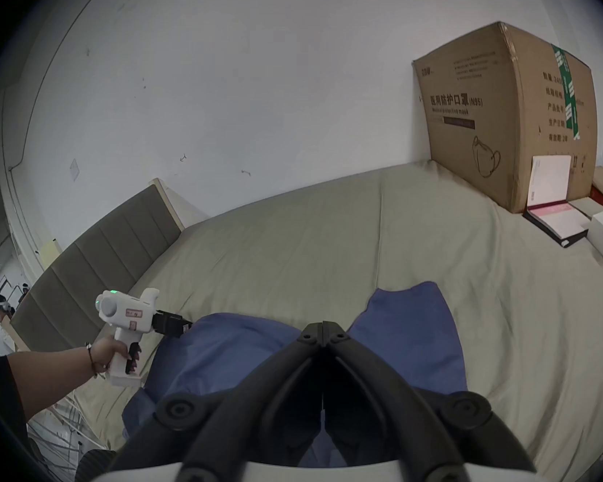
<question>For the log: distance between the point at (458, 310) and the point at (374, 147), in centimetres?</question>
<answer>84.3 cm</answer>
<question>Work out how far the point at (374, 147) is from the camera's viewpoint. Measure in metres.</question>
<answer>0.870 m</answer>
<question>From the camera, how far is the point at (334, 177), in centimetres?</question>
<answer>97.8 cm</answer>
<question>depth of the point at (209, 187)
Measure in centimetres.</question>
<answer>108.2 cm</answer>
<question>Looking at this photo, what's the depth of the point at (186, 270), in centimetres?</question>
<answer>67.9 cm</answer>
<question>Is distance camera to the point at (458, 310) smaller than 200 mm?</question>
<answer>No</answer>
